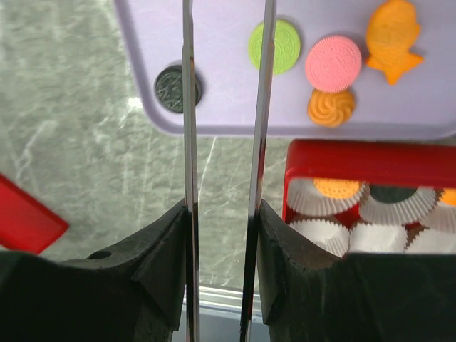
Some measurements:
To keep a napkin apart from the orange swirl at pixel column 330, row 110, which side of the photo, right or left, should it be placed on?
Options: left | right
left
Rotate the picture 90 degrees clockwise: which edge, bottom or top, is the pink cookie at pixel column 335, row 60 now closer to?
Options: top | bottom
bottom
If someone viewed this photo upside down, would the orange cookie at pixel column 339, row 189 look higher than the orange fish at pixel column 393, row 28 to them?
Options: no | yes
yes
